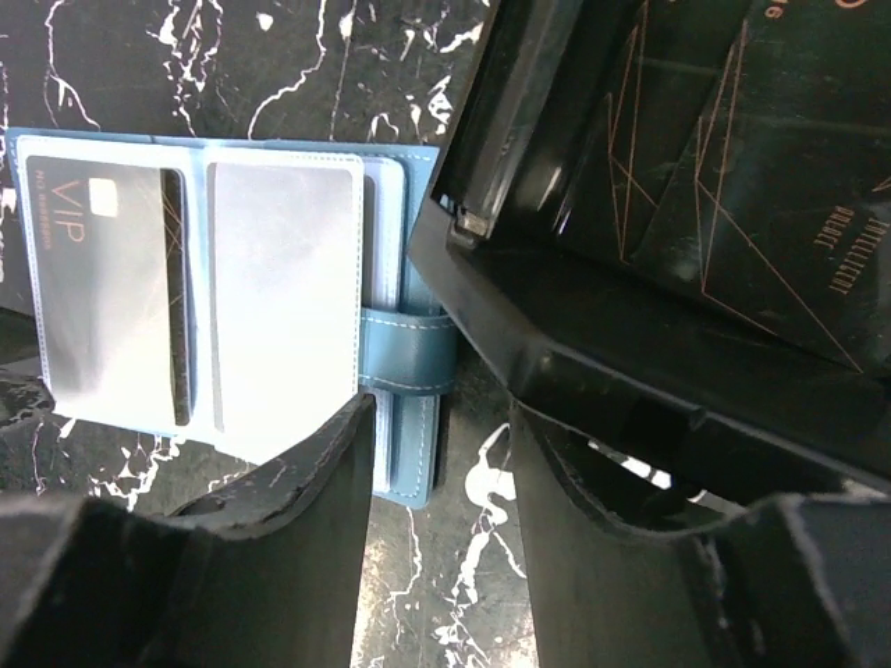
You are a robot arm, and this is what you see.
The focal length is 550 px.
Relative to my gripper, is the silver credit card marked VIP at (x=106, y=221) on the left or the right? Answer: Left.
The blue card holder at (x=407, y=344) sideways from the fingers: how far? Answer in cm. Roughly is fine. Answer: Left 1 centimetre.
How far forward along the gripper's pointing direction does the silver credit card marked VIP at (x=106, y=221) sit relative to the gripper's fingertips? Answer in cm. Roughly is fine. Answer: 6 centimetres.
How far forward is the blue card holder at (x=407, y=344), measured from the fingertips along where the gripper points? Answer in cm. Roughly is fine. Answer: 1 centimetre.
